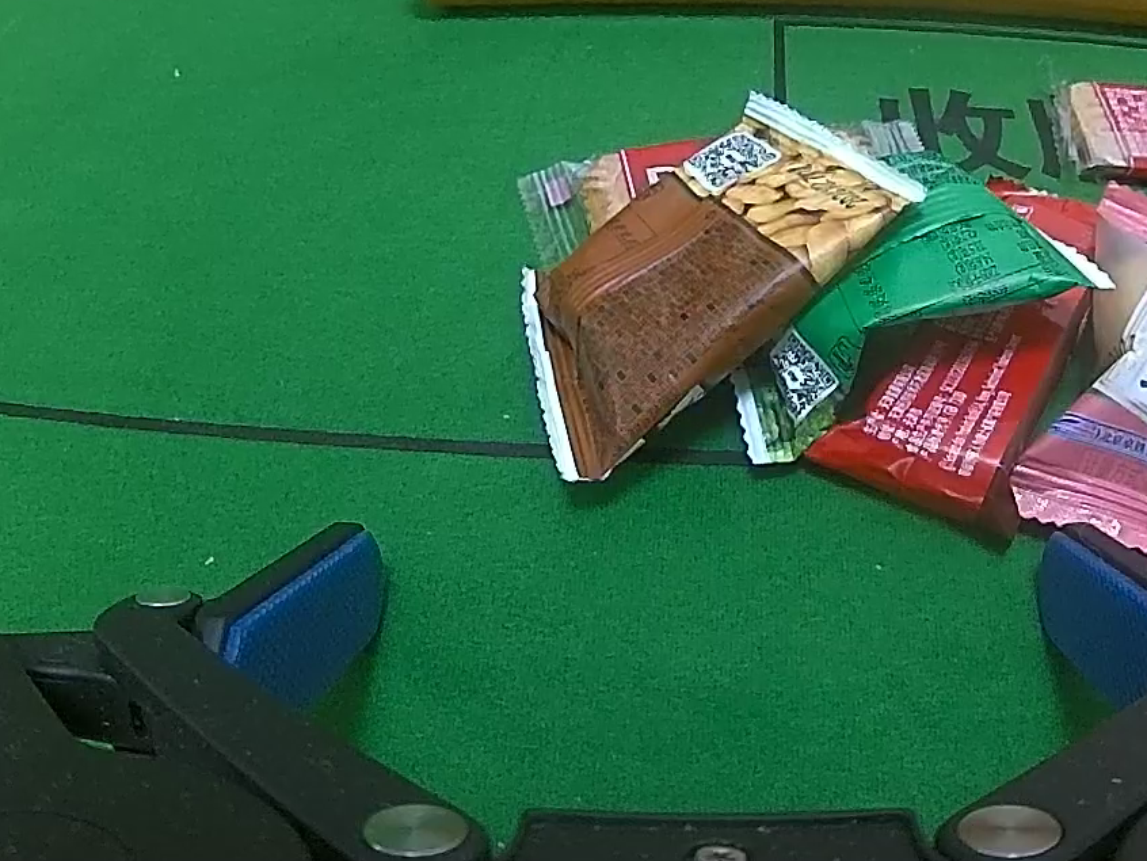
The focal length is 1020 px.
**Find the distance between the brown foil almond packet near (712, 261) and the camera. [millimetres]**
171 mm

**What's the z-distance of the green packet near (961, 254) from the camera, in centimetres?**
16.4 cm

